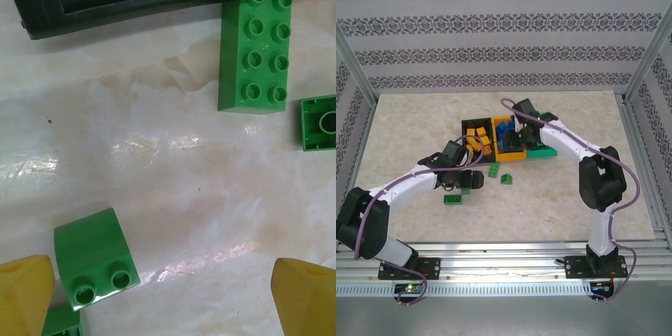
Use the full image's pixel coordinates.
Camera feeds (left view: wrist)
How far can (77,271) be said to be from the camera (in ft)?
0.37

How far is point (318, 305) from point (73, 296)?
8.7 cm

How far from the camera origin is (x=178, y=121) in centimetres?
15.4

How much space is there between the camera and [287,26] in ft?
0.47

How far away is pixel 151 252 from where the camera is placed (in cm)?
15.5

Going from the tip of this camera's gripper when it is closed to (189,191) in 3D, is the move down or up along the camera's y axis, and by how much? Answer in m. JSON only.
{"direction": "up", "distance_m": 0.022}

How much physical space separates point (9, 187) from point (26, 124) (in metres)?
0.03

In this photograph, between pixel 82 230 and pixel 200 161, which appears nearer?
pixel 82 230

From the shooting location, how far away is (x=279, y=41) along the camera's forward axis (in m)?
0.14

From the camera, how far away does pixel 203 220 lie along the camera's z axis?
0.16m

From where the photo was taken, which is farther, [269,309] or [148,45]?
[269,309]

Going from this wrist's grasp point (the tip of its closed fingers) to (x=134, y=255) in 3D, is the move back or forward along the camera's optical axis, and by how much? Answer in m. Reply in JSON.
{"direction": "forward", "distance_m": 0.059}

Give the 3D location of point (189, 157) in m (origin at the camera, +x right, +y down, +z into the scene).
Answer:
(0.012, -0.006, 0.158)

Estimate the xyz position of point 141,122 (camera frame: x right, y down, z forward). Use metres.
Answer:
(-0.014, -0.024, 0.148)

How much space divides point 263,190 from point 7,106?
15.0 centimetres

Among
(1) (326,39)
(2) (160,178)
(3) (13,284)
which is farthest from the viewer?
(1) (326,39)

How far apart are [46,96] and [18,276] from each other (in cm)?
9.0

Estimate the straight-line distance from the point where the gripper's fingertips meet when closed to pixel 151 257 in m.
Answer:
0.06

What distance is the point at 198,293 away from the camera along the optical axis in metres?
0.17

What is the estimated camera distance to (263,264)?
17.8 centimetres

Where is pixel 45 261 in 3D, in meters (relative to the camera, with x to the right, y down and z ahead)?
(-0.040, 0.030, 0.087)

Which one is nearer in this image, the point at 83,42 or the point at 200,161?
the point at 83,42

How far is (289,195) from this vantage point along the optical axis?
180 mm

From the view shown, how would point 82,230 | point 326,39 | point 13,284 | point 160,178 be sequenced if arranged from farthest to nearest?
point 326,39, point 160,178, point 82,230, point 13,284

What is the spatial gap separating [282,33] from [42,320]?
169mm

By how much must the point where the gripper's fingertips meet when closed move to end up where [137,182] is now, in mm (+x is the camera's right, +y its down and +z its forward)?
(-15, -27, 57)
